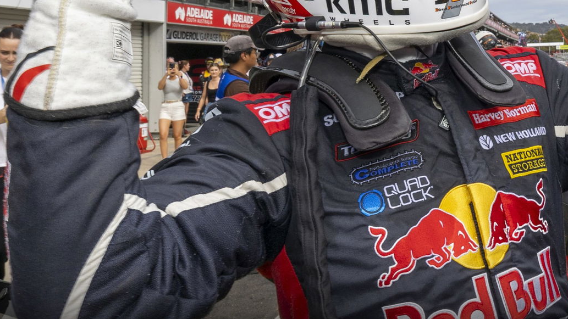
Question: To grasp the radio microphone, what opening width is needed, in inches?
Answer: 0.7 inches.

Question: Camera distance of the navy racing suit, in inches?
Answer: 34.5 inches.

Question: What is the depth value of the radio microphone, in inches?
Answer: 37.2 inches.

